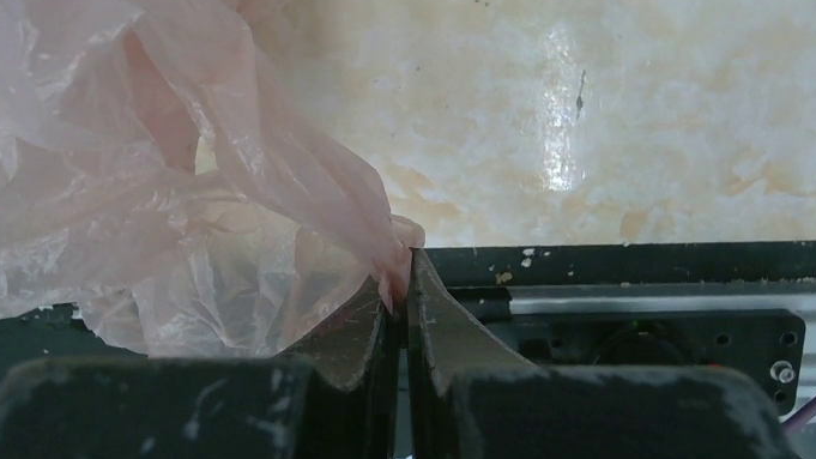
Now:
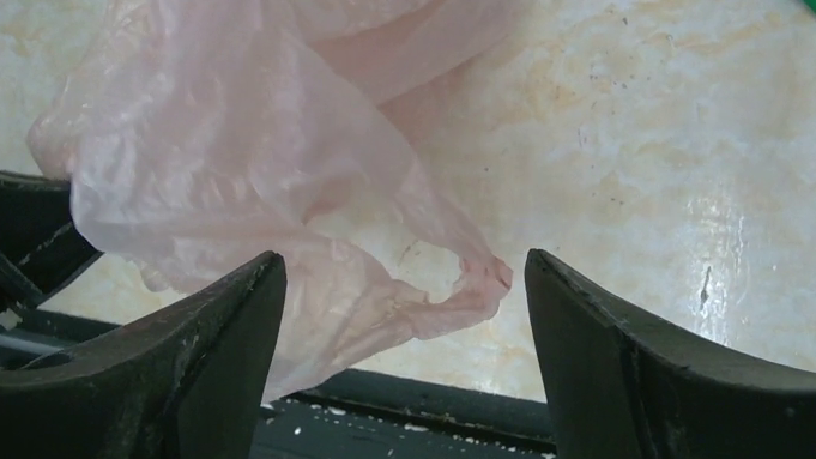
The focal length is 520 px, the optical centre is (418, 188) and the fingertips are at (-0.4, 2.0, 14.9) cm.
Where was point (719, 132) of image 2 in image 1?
out of view
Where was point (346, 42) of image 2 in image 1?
out of view
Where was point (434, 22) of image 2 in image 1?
out of view
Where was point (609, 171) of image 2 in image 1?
out of view
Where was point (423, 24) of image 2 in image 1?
out of view
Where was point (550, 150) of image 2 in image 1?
out of view
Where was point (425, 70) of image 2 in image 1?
out of view
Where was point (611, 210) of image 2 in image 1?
[475, 14]
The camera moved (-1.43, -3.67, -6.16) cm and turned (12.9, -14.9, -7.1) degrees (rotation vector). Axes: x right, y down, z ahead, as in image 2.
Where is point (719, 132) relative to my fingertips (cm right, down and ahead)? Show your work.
Match in image 1: out of view, so can't triangulate
Depth: about 32.1 cm
Right of the camera: about 18.8 cm
Down from the camera: about -3.5 cm
Offset = (right, down, depth) - fingertips = (18.8, -3.5, 32.1) - (-0.4, 2.0, 14.9) = (19.2, -5.5, 17.2) cm
Is that point where the fingertips would close? no
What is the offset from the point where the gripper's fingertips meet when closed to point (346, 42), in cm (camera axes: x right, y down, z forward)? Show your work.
Match in image 1: out of view, so can't triangulate
Depth: about 32.7 cm
Right of the camera = (x - centre x) * depth / focal length = (346 - 418) * 32.7 / 520 = -4.5 cm
Down from the camera = (y - centre y) * depth / focal length = (42 - 188) * 32.7 / 520 = -9.2 cm
Offset = (right, down, depth) - fingertips = (-4.5, -9.2, 32.7) - (-0.4, 2.0, 14.9) = (-4.1, -11.2, 17.8) cm
Is that point where the fingertips would close? no
